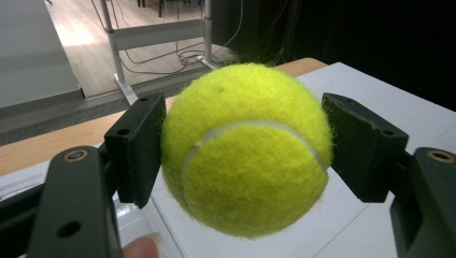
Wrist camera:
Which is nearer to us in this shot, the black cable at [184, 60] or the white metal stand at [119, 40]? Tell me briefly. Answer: The closer one is the white metal stand.
